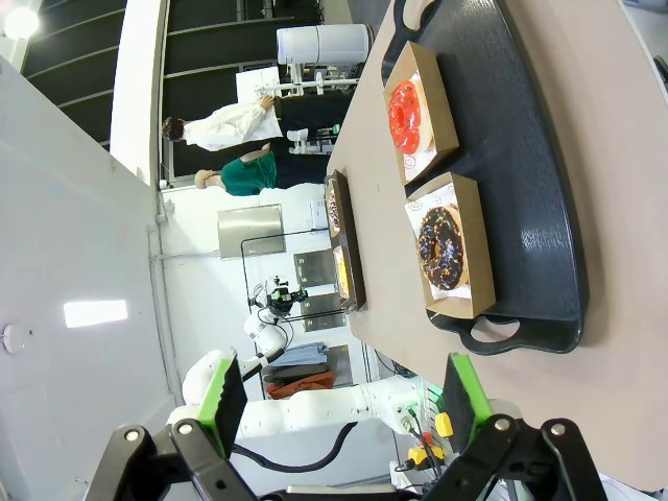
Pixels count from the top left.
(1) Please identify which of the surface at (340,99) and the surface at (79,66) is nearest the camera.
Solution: The surface at (340,99).
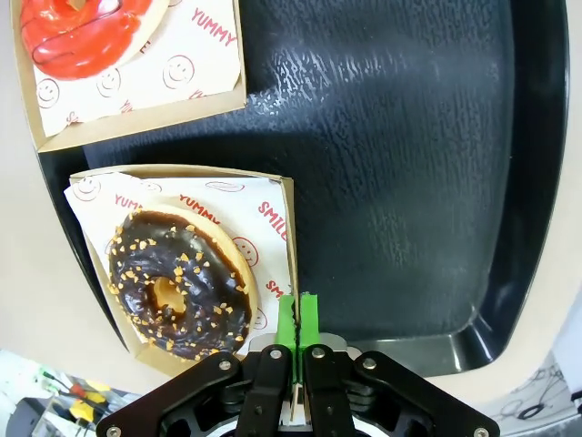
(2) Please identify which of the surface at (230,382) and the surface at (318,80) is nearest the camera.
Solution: The surface at (230,382).
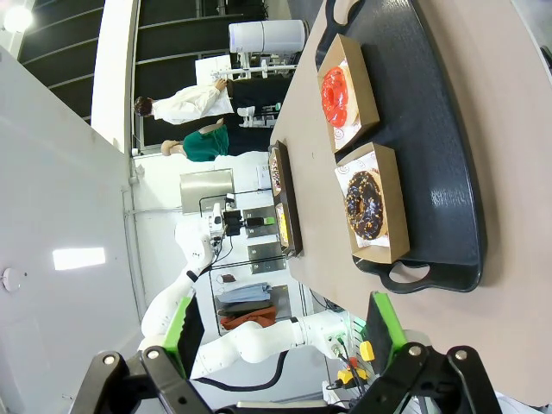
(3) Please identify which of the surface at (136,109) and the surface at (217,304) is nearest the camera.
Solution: The surface at (136,109).
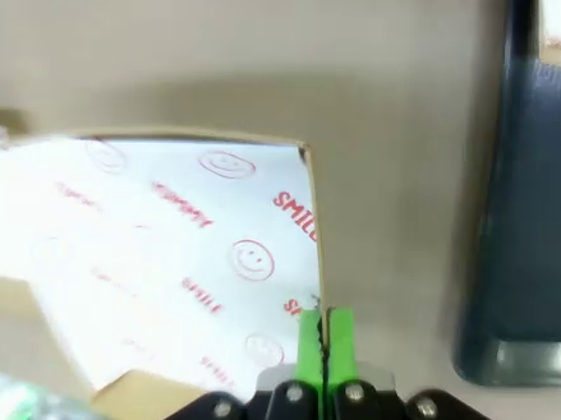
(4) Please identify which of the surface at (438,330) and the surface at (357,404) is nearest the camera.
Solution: The surface at (357,404).
